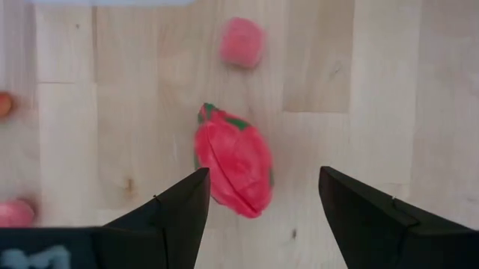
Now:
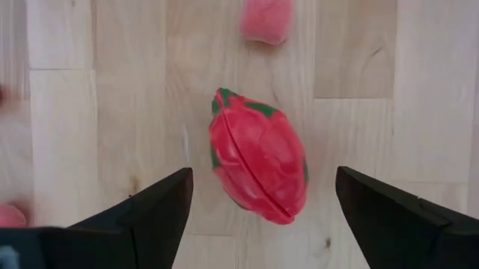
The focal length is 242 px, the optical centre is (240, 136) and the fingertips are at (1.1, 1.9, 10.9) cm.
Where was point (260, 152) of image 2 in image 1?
[233, 158]
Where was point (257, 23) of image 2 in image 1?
[234, 50]
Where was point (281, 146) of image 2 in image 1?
[251, 155]
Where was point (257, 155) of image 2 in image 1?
[230, 161]
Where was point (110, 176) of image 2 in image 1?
[108, 176]
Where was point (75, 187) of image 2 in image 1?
[78, 185]
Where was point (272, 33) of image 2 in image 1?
[247, 59]
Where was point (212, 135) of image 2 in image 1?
[196, 143]
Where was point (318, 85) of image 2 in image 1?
[286, 100]
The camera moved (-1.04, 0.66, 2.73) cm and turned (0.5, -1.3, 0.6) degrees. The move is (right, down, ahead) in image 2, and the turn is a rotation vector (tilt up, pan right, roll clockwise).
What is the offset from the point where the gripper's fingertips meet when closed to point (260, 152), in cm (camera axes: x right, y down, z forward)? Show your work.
In image 1: (233, 158)
Lens distortion: small
Corrected for the turn = (233, 158) rotated by (-0.5, 1.3, -0.6) degrees = (239, 160)
Shift in x = 239 - 260 = -21 px
Pixels from centre = 239 - 240 = -1 px
Depth = (focal length · move right - pixels from centre · move ahead) / shift = (242 · (-1.04) - (-1) · 2.73) / (-21) = (-251.68 - (-2.73)) / (-21) = -248.95 / (-21) = 11.9 cm
Right of the camera = (x - centre x) · depth / focal length = (260 - 240) · 11.9 / 242 = 1.0 cm
Down from the camera = (y - centre y) · depth / focal length = (152 - 136) · 11.9 / 242 = 0.8 cm
From the fingertips = (right, down, depth) - fingertips = (1.0, 0.8, 11.9) - (1.1, 1.9, 10.9) = (-0.1, -1.1, 1.0) cm
Between the fingers? maybe
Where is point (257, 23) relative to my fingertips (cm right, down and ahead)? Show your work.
In image 1: (234, 50)
Lens distortion: small
Corrected for the turn = (234, 50) rotated by (-0.5, 1.3, -0.6) degrees = (239, 52)
Shift in y = 52 - 23 = 29 px
Pixels from centre = 52 - 136 = -84 px
Depth = (focal length · move down - pixels from centre · move ahead) / shift = (242 · 0.66 - (-84) · 2.73) / 29 = (159.72 - (-229.32)) / 29 = 389.04 / 29 = 13.4 cm
Right of the camera = (x - centre x) · depth / focal length = (257 - 240) · 13.4 / 242 = 0.9 cm
Down from the camera = (y - centre y) · depth / focal length = (23 - 136) · 13.4 / 242 = -6.3 cm
From the fingertips = (right, down, depth) - fingertips = (0.9, -6.3, 13.4) - (1.1, 1.9, 10.9) = (-0.2, -8.2, 2.5) cm
Between the fingers? no
